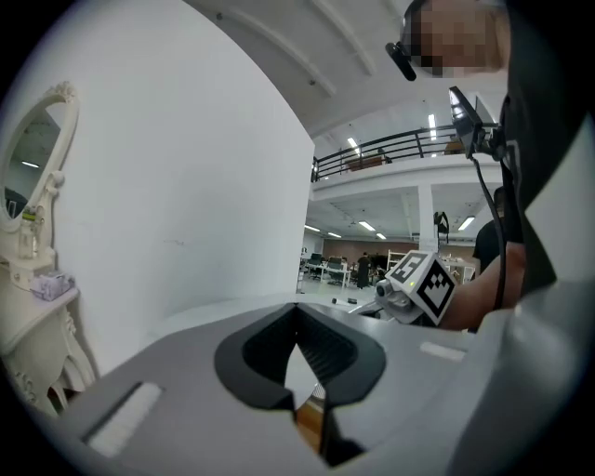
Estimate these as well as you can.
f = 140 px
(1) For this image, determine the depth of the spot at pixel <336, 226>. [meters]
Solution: Maybe 5.976 m.
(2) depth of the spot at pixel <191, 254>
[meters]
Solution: I'd estimate 0.554 m.
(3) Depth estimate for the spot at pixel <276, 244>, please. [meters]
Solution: Approximately 0.897 m.
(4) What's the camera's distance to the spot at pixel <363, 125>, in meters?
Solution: The depth is 4.506 m.
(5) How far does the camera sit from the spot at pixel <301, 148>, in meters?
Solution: That's 1.045 m.
